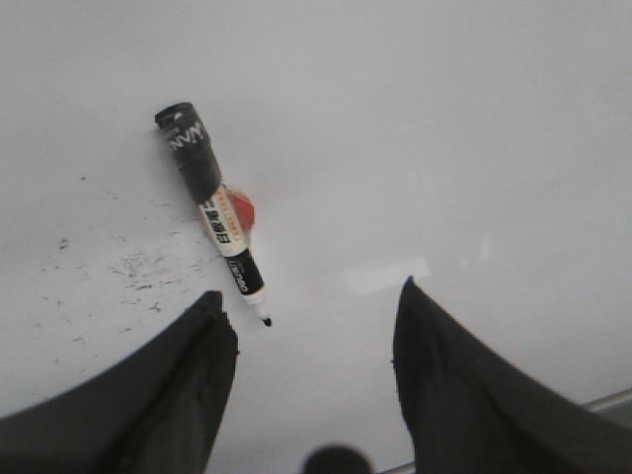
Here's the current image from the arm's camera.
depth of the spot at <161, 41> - 0.234 m
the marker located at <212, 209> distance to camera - 0.251 m
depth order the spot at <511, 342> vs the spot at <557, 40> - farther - The spot at <511, 342>
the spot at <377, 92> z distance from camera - 0.263 m
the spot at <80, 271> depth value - 0.281 m
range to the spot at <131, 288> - 0.292 m
